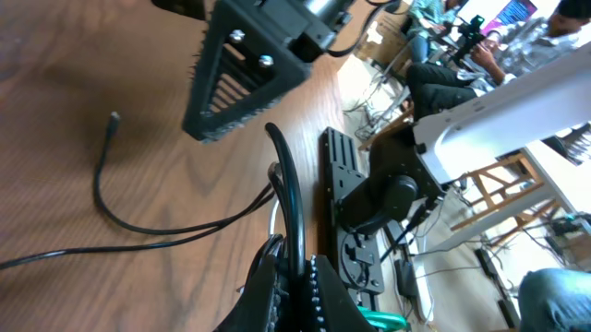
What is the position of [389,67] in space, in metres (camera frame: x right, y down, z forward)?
(1.057, -1.140, 3.456)

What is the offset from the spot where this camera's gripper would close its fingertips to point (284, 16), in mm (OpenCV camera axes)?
(-7, -122, 79)

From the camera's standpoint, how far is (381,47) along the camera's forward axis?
12.200ft

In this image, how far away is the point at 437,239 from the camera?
83.88 inches

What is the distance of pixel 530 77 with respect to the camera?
0.27m

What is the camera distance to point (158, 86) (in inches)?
16.51

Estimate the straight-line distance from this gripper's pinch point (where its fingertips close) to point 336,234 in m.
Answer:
0.30

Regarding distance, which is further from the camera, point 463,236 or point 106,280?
point 463,236

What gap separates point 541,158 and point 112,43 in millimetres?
1677

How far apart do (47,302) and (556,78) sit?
437mm

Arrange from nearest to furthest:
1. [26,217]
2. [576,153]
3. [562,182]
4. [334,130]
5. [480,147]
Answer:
[26,217] → [480,147] → [334,130] → [562,182] → [576,153]

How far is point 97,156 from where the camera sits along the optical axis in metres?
0.31

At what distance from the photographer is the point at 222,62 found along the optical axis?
0.18m

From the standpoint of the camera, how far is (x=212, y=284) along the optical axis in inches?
11.56

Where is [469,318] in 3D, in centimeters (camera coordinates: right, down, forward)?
(103.4, 91.7, 178.6)

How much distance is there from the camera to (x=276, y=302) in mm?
74

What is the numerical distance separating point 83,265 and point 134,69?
27.8 centimetres

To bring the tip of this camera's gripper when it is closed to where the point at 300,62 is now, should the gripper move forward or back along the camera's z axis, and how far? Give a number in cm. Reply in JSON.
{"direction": "forward", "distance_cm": 7.8}

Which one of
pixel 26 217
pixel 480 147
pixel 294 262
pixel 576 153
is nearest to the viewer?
pixel 294 262

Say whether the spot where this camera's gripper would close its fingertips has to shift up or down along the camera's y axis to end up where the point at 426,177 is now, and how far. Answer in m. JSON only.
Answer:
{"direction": "up", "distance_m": 0.022}

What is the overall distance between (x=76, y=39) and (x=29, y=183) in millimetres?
229

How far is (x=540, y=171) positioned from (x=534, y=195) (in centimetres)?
21.5

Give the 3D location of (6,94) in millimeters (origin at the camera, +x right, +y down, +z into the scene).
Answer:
(-289, -72, 296)

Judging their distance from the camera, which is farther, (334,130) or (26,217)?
(334,130)

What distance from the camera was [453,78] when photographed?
5.847 ft

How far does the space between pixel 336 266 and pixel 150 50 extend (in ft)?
1.37
